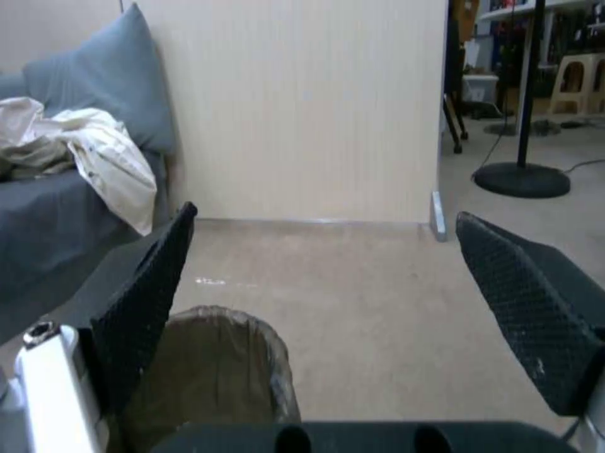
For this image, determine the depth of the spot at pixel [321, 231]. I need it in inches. About 50.2 in from the camera.
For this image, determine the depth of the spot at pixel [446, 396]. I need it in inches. About 24.1 in from the camera.
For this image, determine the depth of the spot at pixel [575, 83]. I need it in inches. About 114.5 in from the camera.
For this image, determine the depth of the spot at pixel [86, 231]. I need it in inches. About 39.4 in from the camera.
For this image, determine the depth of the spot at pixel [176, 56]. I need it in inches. About 50.3 in from the camera.
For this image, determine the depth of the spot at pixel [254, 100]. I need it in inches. About 49.8 in from the camera.
